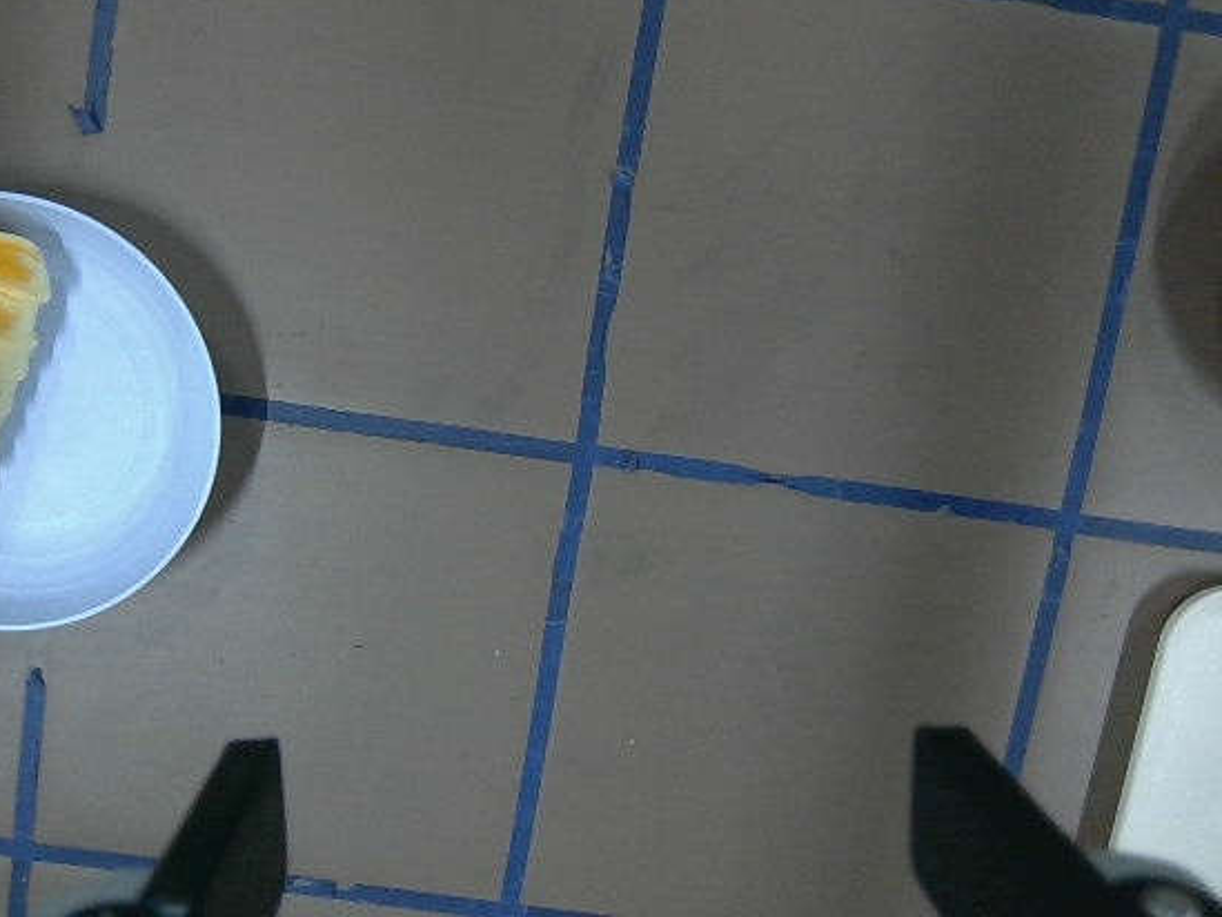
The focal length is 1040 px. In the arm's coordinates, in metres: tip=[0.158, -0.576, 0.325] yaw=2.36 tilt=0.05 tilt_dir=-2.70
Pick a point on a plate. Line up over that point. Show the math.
Plate: pixel (92, 495)
Where the gripper would land: (531, 455)
Gap right in the image: about -0.211 m
Gap up in the image: about -0.013 m
Image right, in the arm's axes = (cos(yaw), sin(yaw)) = (cos(2.36), sin(2.36)) = (-0.710, 0.704)
Image up, in the arm's axes = (-sin(yaw), cos(yaw)) = (-0.704, -0.710)
Move = gap right * image right + gap up * image up = -0.211 * (-0.710, 0.704) + (-0.013) * (-0.704, -0.710) = (0.159, -0.139) m
Goal = tip + move = (0.158, -0.576) + (0.159, -0.139) = (0.317, -0.715) m
Length of the move = sqrt(0.159^2 + (-0.139)^2) = 0.211 m
Lined up already (within 0.02 m)? 0.211 >= 0.02, so no
